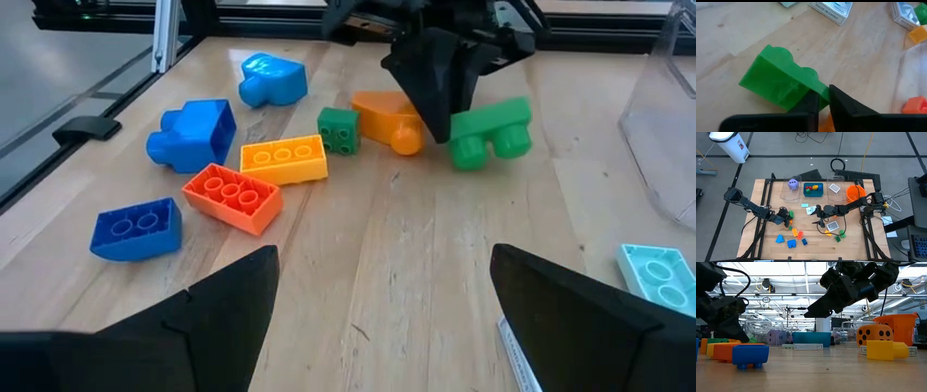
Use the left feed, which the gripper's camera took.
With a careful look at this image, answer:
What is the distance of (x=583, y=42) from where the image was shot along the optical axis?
0.41 meters

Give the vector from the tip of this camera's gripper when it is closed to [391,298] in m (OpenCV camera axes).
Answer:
(0.014, 0.041, 0.098)

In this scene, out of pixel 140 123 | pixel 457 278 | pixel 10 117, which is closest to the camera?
pixel 457 278

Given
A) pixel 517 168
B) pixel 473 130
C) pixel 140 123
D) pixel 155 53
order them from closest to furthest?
pixel 473 130 → pixel 517 168 → pixel 140 123 → pixel 155 53

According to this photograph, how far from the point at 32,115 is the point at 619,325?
102.96 inches

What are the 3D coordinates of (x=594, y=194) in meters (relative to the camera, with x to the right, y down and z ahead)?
(0.182, -0.002, 0.258)

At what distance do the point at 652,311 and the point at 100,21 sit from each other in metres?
0.69

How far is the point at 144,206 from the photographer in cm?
23.6

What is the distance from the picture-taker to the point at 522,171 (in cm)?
27.9

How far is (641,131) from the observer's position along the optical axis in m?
0.29

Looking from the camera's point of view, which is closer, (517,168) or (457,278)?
(457,278)

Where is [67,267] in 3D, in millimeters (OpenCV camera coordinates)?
(-188, 46, 231)

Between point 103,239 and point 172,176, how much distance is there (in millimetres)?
83

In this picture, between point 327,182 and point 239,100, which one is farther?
point 239,100

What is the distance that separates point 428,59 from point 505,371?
203mm

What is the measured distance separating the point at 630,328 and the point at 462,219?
7.56 inches

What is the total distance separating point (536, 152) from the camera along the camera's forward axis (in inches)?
11.60

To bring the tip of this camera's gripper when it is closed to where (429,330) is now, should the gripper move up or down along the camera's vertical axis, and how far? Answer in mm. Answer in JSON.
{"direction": "down", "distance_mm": 55}

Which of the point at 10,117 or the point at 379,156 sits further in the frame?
the point at 10,117

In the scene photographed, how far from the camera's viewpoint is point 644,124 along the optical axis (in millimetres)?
285

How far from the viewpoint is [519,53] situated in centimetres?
29.7

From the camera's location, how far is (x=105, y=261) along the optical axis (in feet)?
0.77

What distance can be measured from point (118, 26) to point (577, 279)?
2.156ft

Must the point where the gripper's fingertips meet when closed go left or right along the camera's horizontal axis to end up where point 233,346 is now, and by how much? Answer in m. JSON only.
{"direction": "left", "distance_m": 0.036}

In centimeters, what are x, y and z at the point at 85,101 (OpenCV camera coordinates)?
(-153.6, -55.7, 201.6)

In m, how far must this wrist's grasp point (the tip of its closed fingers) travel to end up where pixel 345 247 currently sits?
0.13

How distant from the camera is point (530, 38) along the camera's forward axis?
289 millimetres
